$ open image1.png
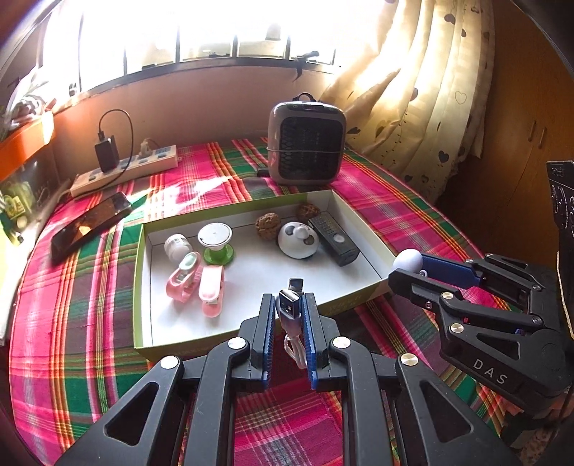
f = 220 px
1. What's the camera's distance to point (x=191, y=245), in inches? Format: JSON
{"answer_in": 9.2}
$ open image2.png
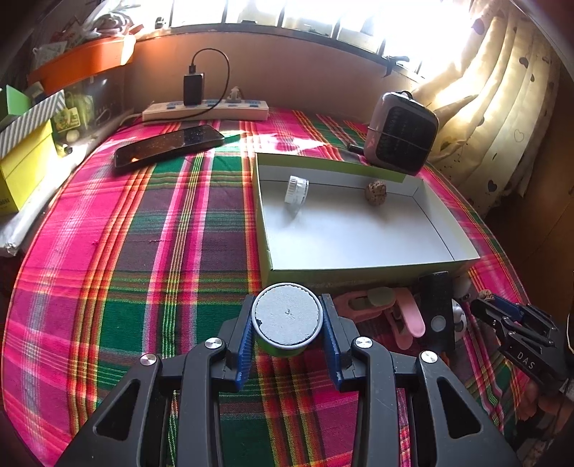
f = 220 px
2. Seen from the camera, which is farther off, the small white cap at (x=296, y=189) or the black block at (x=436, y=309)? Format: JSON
{"answer": "small white cap"}
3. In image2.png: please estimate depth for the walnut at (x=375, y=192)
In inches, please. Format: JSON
{"answer_in": 9.2}
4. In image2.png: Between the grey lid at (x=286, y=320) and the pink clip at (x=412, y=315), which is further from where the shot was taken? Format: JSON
{"answer": "pink clip"}
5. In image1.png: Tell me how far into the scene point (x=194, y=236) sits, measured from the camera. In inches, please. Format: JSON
{"answer_in": 9.6}
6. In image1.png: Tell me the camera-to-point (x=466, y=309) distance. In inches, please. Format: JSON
{"answer_in": 3.2}
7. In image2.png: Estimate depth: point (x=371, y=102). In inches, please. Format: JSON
{"answer_in": 19.5}
